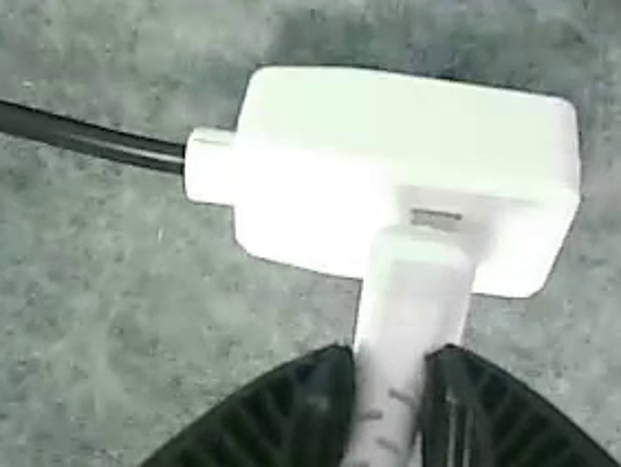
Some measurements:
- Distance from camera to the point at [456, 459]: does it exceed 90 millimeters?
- yes
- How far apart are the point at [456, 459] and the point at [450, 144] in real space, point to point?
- Around 44 millimeters, point to point.
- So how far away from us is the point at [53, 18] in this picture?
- 151 millimeters, roughly.
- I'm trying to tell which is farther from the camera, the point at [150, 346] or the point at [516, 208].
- The point at [150, 346] is the more distant one.
